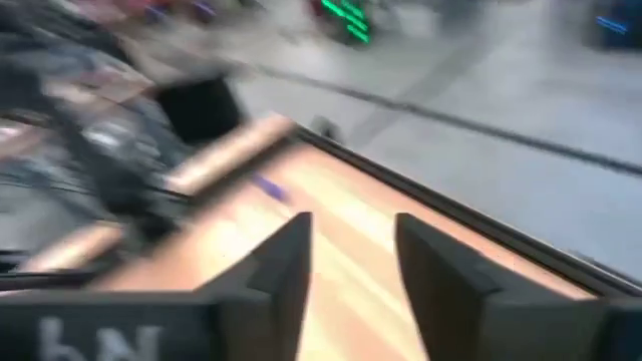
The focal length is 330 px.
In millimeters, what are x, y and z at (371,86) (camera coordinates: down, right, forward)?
(-755, 431, 2694)

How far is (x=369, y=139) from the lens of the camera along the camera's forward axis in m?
2.140

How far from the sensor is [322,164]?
663 millimetres

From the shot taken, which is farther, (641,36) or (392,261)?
(641,36)

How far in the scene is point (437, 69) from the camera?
261.4cm

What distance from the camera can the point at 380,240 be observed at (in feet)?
1.587

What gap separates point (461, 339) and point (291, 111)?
8.967 ft

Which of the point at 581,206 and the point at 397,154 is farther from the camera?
the point at 397,154

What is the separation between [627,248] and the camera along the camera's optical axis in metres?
1.158

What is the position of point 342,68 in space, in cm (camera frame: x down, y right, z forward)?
(-106.2, 22.2, 316.1)

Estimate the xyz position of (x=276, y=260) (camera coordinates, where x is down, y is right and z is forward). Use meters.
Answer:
(0.019, -0.010, 0.073)

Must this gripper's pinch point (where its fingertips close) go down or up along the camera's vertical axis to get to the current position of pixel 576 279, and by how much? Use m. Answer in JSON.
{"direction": "down", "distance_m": 0.094}

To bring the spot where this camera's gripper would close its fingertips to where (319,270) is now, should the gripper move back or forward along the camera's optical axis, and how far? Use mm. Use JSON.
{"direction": "forward", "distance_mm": 364}

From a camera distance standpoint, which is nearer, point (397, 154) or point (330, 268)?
point (330, 268)

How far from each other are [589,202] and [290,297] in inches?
66.58

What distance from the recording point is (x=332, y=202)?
573 mm

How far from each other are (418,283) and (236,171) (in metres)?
0.653

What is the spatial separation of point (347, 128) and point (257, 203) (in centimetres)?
176.0

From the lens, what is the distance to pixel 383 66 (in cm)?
295.4

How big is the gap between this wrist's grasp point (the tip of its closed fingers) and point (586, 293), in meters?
0.378

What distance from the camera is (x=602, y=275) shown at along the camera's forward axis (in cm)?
34.6

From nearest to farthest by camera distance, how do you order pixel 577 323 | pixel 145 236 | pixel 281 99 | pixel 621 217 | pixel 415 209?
pixel 577 323 < pixel 415 209 < pixel 145 236 < pixel 621 217 < pixel 281 99

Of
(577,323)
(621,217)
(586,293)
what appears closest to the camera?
(577,323)

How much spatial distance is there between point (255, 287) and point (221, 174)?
2.232ft

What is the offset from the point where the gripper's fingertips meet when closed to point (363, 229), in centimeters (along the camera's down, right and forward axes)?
(6.2, 5.8, 40.0)

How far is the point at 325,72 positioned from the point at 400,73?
0.779 metres

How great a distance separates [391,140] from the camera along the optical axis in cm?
206.6
